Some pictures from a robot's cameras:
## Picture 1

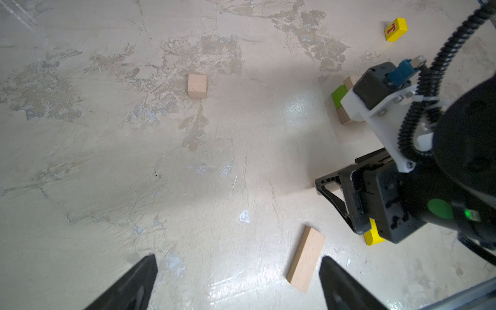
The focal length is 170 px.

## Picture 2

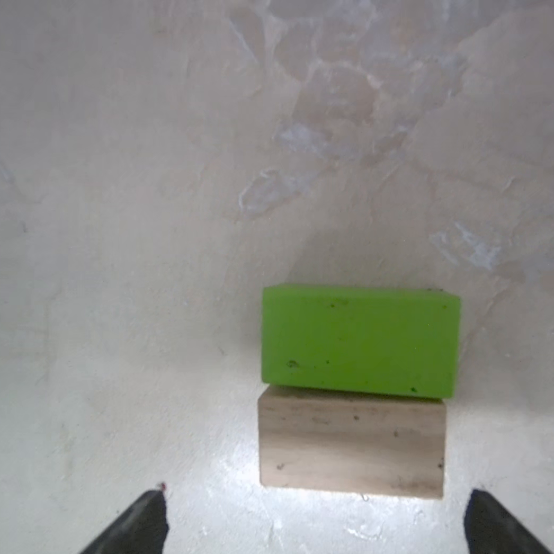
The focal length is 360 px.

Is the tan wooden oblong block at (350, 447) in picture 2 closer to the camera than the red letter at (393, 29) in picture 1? yes
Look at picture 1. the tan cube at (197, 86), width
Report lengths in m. 0.031 meters
